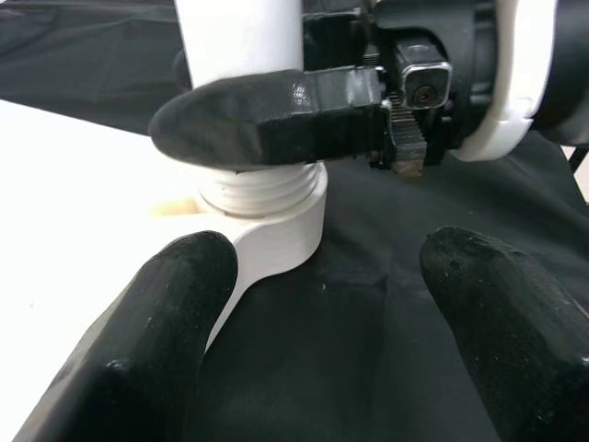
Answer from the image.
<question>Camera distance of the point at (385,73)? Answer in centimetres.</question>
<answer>10 cm</answer>
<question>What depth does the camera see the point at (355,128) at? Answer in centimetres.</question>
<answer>9 cm</answer>
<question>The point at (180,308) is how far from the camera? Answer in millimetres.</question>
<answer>66 mm</answer>
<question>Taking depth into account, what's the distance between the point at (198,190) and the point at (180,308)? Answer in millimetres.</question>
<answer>91 mm</answer>
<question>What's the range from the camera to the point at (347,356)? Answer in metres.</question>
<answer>0.14 m</answer>
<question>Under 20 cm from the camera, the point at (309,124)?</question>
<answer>Yes</answer>
